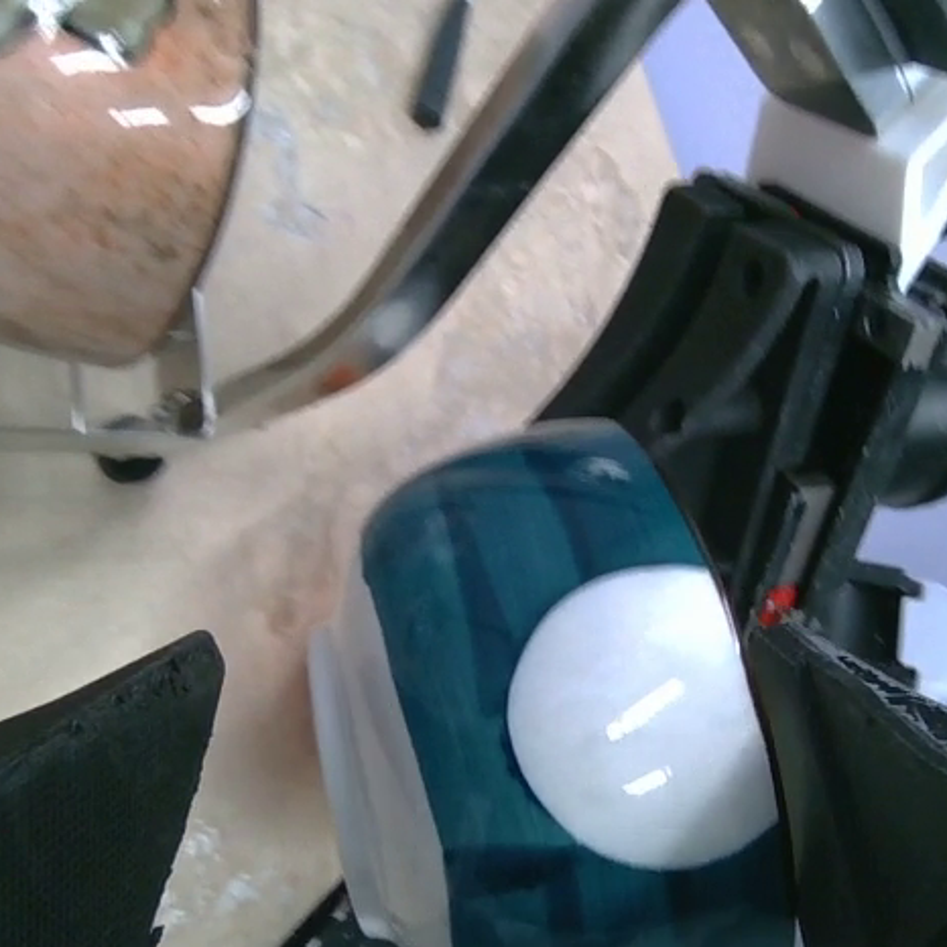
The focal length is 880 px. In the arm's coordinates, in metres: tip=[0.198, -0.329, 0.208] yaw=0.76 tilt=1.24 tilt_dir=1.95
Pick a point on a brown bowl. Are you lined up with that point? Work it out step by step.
Brown bowl: at (13, 137)
Going straight down, the gripper lands at: (57, 675)
Gap right in the image ≈ -0.069 m
Gap up in the image ≈ 0.090 m
Image right, in the arm's axes = (cos(yaw), sin(yaw)) = (cos(0.76), sin(0.76)) = (0.725, 0.689)
Image up, in the arm's axes = (-sin(yaw), cos(yaw)) = (-0.689, 0.725)
Move = gap right · image right + gap up · image up = -0.069 · (0.725, 0.689) + 0.090 · (-0.689, 0.725) = (-0.112, 0.018) m
Goal = tip + move = (0.198, -0.329) + (-0.112, 0.018) = (0.086, -0.311) m
Distance to move = √((-0.112)² + 0.018²) = 0.113 m
Lined up (within 0.02 m)? 0.113 ≥ 0.02, so no
